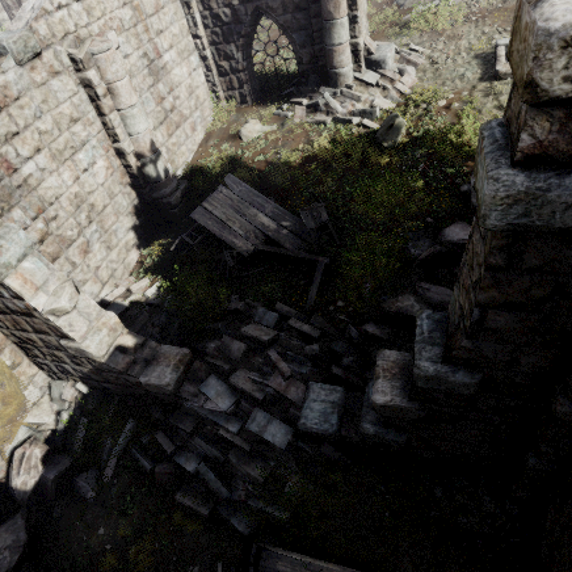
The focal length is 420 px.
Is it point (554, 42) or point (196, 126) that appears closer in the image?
point (554, 42)

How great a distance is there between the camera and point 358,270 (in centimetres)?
811

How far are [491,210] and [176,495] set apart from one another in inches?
266

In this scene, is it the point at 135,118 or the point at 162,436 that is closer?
the point at 162,436

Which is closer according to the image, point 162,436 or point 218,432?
point 218,432

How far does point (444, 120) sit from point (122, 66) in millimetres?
7904

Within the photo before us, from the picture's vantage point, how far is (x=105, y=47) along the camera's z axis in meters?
8.46

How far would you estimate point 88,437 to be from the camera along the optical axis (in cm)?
772

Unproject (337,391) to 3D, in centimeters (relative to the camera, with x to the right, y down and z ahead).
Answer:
(85, 174, 715)

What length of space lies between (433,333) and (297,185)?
689cm

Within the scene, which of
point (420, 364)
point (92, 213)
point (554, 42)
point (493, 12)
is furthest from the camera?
point (493, 12)

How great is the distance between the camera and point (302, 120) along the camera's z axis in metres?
12.4

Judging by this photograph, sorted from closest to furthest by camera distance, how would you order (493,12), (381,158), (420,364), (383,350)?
(420,364)
(383,350)
(381,158)
(493,12)

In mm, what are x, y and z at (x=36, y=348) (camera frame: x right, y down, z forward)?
(-4636, 1143, 7684)

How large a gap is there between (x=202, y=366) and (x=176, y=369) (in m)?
0.61

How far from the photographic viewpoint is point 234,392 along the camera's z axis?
7484mm

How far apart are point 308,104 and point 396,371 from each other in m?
9.39

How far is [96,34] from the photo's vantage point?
882cm

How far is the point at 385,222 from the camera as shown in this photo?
937 centimetres

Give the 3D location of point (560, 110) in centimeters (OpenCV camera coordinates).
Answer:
(152, -98, 233)

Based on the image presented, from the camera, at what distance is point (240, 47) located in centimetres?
1239

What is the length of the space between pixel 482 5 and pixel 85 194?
1324cm

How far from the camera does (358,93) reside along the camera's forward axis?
38.5ft
